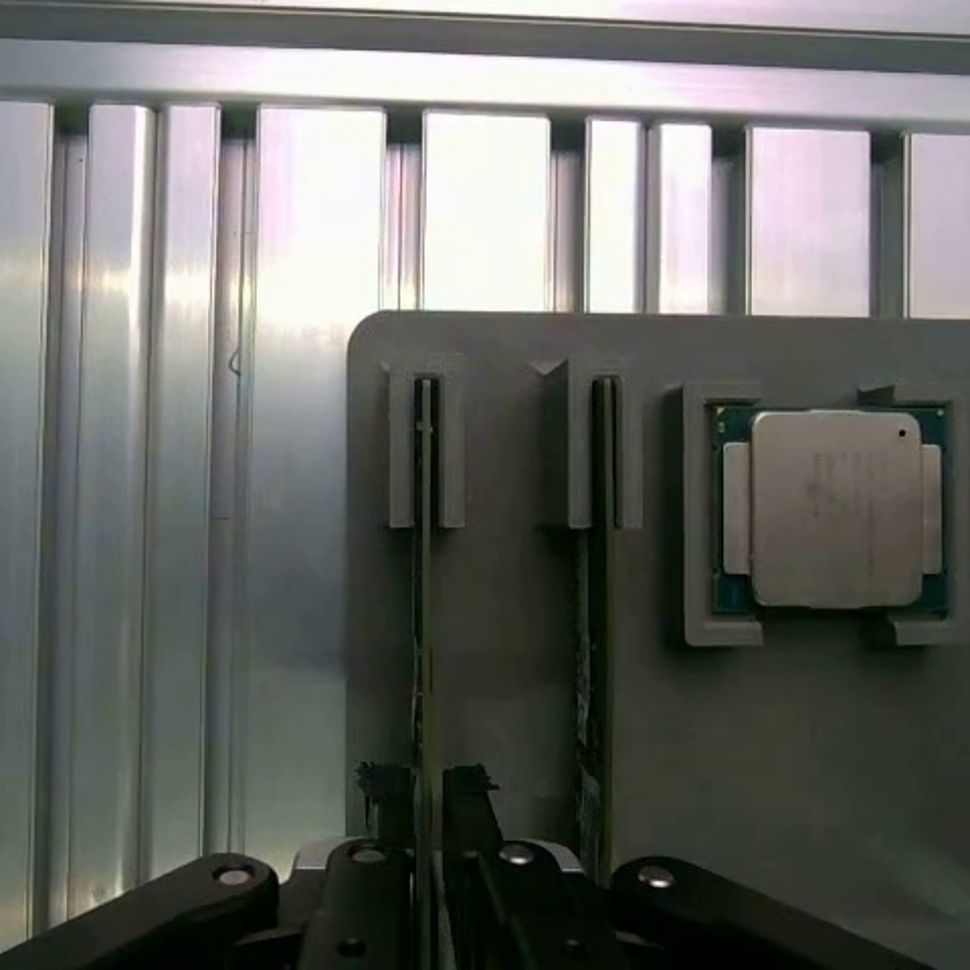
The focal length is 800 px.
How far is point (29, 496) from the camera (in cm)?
18.7
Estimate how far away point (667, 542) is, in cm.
18.2
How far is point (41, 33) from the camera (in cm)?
19.0
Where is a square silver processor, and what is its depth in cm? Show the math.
Location: (837, 475)
Endpoints: (832, 411), (832, 609)
Span in the image = 609 - 411 = 198 px
Actual span: about 4.3 cm
Distance from the camera = focal length * actual span / span in the image = 800 * 4.3 / 198 = 17.4 cm
